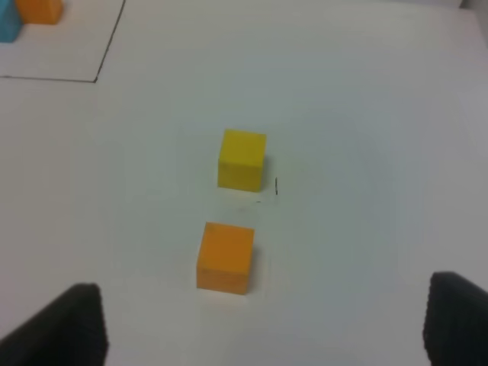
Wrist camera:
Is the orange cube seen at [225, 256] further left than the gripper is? yes
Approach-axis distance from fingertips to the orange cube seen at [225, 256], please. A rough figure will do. roughly 8 inches
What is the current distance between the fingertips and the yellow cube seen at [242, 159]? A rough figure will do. roughly 12 inches
